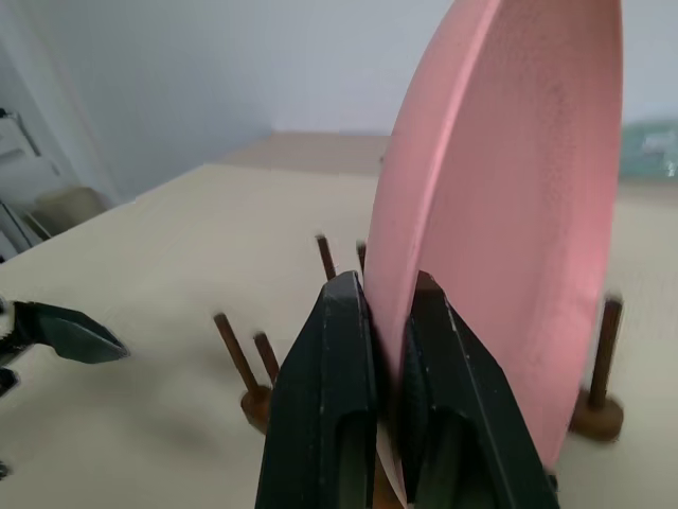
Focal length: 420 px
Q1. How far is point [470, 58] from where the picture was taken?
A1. I'd estimate 0.065 meters.

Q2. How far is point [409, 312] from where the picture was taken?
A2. I'd estimate 0.069 meters.

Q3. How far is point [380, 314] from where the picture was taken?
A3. I'd estimate 0.071 meters.

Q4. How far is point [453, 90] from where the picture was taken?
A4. I'd estimate 0.065 meters.

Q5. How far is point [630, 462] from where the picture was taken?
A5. I'd estimate 0.211 meters.

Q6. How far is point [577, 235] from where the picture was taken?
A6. I'd estimate 0.201 meters.

